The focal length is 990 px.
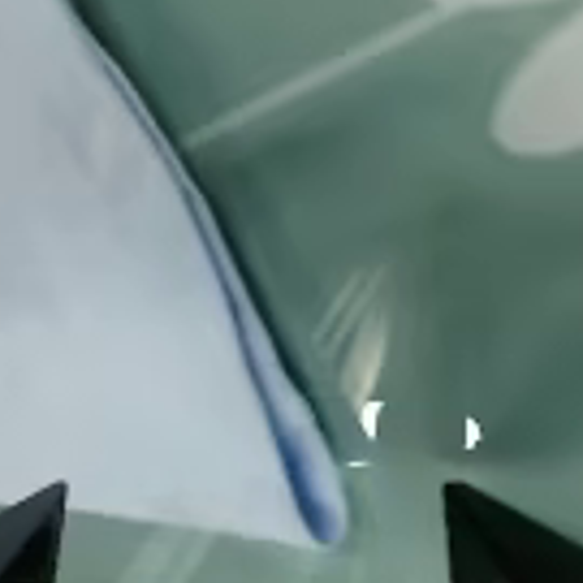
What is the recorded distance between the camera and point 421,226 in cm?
15.8

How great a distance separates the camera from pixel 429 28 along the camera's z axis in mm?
138

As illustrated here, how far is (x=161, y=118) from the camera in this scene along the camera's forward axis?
6.50 inches

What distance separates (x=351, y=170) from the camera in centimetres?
15.6

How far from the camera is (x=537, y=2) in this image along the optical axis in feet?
0.43

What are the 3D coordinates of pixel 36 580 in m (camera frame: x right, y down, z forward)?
(-0.045, 0.051, 0.171)

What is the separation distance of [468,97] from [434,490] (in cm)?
8.3

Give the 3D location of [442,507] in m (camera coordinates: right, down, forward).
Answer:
(0.029, 0.042, 0.193)

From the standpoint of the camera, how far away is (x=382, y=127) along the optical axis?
150 mm

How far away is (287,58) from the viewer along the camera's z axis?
0.15m

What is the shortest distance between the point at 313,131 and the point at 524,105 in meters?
0.03

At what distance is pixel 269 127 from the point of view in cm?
15.8

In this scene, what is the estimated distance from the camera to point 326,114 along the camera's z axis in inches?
6.01

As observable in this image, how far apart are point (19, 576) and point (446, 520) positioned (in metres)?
0.08

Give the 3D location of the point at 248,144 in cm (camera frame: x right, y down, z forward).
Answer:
(-0.7, -2.4, 16.1)
